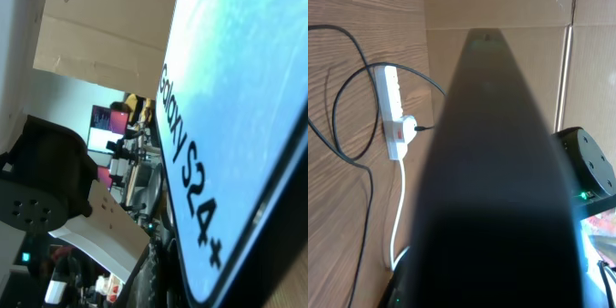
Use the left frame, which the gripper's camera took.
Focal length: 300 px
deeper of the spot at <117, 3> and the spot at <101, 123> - the spot at <101, 123>
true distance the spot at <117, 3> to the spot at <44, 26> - 0.20 meters
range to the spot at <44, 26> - 0.77 meters
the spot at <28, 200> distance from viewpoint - 0.27 meters
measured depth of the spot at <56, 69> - 0.83 meters
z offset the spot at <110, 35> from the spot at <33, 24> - 0.56 meters
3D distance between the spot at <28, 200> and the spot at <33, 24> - 0.14 meters
